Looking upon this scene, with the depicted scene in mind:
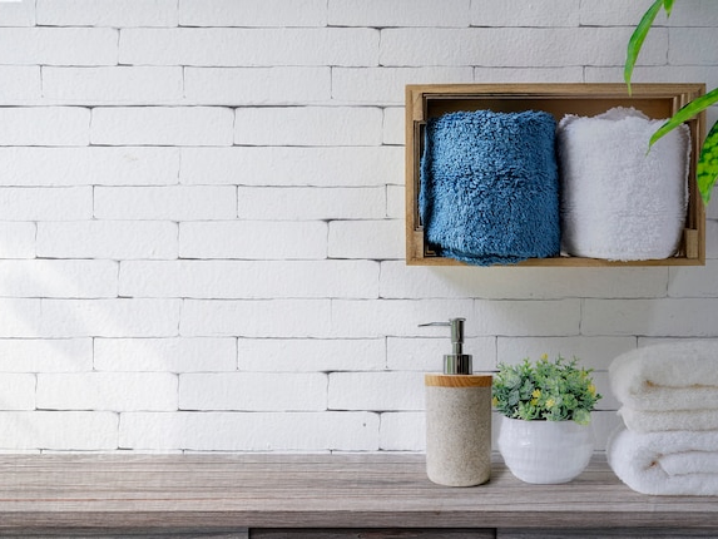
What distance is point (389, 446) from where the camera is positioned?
4.46 ft

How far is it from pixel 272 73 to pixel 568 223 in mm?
581

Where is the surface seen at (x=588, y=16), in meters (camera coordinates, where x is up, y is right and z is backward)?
(0.45, 0.41, -1.35)

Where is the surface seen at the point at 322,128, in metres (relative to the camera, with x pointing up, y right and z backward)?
(0.25, -0.07, -1.36)

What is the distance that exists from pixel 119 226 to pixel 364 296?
456mm

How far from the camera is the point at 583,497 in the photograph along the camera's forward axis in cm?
109

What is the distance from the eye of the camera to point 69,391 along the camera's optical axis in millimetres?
1365

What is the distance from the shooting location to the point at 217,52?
1.36 metres

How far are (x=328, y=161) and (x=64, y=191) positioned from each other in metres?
0.48

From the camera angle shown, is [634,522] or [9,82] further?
[9,82]

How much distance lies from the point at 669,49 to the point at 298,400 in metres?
0.91

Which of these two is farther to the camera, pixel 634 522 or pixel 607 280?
pixel 607 280

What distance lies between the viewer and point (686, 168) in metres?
1.22

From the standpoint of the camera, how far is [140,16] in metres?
1.36

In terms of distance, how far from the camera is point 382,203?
1.36m

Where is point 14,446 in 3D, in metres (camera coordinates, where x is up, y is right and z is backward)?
(-0.32, -0.62, -1.37)

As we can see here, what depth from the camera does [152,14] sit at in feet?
4.46

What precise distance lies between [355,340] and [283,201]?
0.28 meters

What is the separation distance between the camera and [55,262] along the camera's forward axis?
53.8 inches

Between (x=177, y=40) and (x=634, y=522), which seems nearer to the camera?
(x=634, y=522)

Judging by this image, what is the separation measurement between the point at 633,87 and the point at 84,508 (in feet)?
3.44
